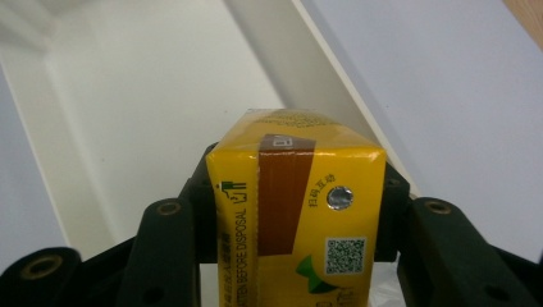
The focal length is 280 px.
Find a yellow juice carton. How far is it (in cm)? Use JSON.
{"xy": [296, 169], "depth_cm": 6.9}
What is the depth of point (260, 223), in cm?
7.2
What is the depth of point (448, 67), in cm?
25.2
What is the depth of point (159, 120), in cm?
23.5
